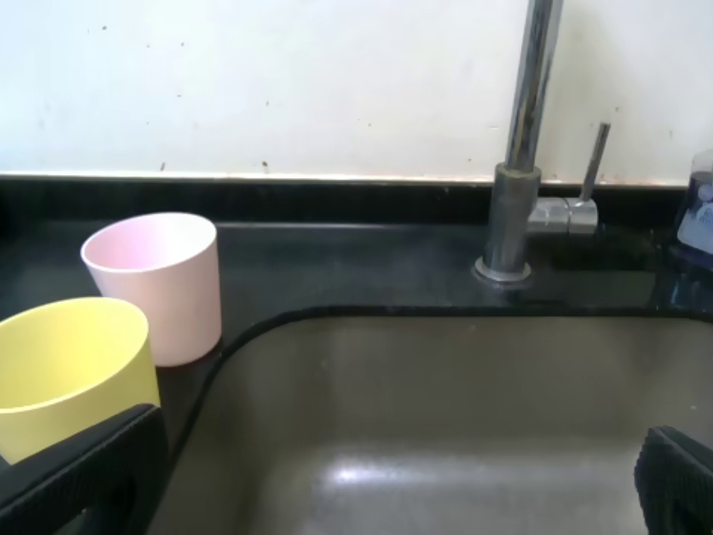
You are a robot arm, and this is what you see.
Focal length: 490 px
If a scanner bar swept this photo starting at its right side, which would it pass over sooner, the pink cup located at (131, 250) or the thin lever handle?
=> The thin lever handle.
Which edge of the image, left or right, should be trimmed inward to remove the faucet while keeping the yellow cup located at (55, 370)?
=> Right.
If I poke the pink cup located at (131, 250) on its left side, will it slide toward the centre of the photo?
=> Yes.
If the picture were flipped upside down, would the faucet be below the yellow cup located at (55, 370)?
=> Yes.
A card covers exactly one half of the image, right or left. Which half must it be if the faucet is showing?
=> Left.
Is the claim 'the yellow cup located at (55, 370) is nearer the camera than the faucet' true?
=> Yes.
